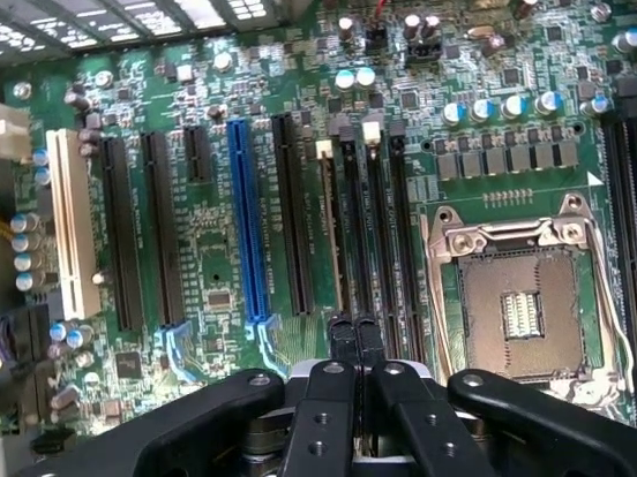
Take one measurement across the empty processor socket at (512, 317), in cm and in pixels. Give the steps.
Physical size ≈ 4.8 cm
Edge pixels: (466, 322), (577, 311)
Size in the image = √((577 − 466)² + (322 − 311)²) = 112 px
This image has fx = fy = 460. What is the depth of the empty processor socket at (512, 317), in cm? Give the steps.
Distance from the camera = focal length × physical size / size in the image = 460 × 4.8 / 112 = 19.7 cm
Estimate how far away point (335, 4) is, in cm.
20.4
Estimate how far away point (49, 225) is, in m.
0.216
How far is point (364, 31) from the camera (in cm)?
20.6
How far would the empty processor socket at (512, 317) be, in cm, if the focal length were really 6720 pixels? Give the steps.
Distance from the camera = focal length × physical size / size in the image = 6720 × 4.8 / 112 = 288.0 cm
